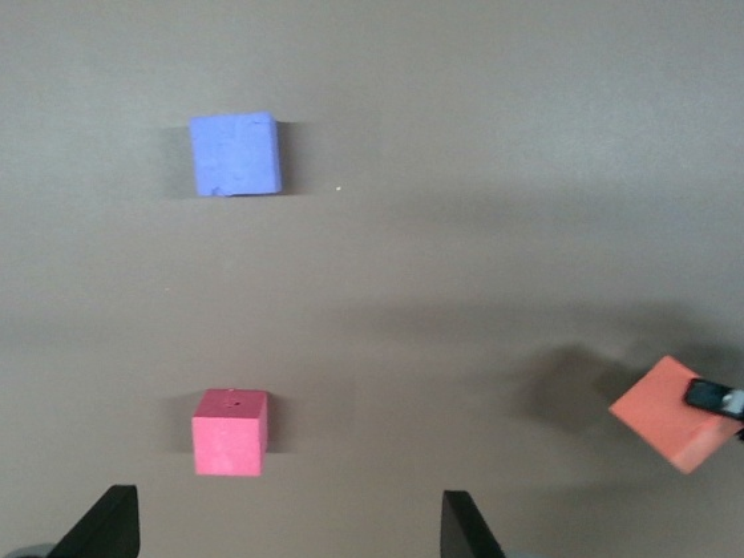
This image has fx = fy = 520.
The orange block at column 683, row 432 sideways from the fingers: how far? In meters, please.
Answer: 0.304 meters to the right.
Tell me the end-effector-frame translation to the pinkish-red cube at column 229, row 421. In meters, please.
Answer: 0.073 meters to the left, 0.050 meters down and 0.289 meters forward.
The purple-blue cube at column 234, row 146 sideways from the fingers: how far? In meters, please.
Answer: 0.057 meters to the left.
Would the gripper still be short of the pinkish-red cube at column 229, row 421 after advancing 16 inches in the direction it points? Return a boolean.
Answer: False
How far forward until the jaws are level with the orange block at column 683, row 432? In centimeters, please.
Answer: ~24.9 centimeters.
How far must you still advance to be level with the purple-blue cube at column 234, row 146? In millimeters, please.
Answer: ~242 millimeters.
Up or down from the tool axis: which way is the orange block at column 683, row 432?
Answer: Down.
